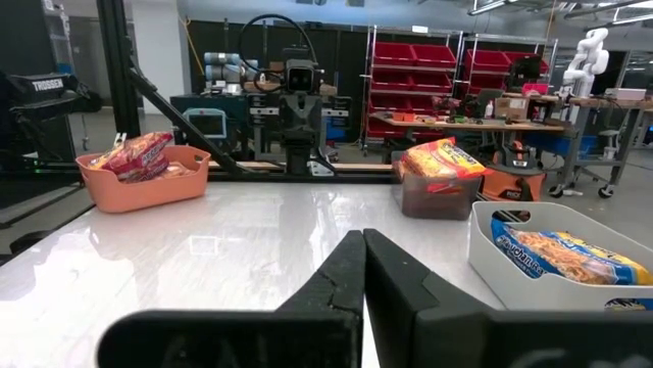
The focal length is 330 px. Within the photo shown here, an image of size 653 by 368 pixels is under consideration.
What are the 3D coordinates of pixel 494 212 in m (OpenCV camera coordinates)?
(0.228, 0.036, 0.452)

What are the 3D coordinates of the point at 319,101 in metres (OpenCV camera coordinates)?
(-0.014, -0.142, 0.558)

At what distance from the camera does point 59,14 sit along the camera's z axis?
3.61 metres

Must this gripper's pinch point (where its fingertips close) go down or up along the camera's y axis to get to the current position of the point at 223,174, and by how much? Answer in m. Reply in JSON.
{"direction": "up", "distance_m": 0.044}

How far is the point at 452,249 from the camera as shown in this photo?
0.49 metres

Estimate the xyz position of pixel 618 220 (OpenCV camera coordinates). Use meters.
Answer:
(2.373, 0.281, 2.670)

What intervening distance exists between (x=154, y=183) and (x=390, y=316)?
0.56m

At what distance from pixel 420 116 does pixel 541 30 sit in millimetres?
2936

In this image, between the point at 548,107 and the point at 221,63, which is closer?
the point at 221,63

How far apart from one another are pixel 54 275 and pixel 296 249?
28.7 cm

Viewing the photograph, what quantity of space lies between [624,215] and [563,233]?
127.74 inches

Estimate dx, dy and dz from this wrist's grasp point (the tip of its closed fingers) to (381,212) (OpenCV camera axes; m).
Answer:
(0.087, 0.030, 0.501)

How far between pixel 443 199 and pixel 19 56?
3259mm

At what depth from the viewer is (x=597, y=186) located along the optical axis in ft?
11.46

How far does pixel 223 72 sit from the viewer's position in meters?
2.85

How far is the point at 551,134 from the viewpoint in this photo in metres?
3.18

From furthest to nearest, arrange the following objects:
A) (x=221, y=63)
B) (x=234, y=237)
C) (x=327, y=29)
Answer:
(x=327, y=29) → (x=221, y=63) → (x=234, y=237)

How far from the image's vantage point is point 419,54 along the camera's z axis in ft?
13.59

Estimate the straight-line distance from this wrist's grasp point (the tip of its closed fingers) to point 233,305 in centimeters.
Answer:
28.6

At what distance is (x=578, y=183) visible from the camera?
11.726ft

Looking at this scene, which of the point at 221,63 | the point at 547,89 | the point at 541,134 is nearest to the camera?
the point at 221,63

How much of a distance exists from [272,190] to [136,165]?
25.8 centimetres

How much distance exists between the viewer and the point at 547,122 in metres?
3.27

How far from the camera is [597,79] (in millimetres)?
3983

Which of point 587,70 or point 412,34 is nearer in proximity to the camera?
point 587,70

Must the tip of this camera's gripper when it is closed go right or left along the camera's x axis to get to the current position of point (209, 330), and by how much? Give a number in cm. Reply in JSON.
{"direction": "left", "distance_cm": 2.3}

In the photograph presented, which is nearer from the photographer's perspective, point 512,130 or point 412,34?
point 512,130
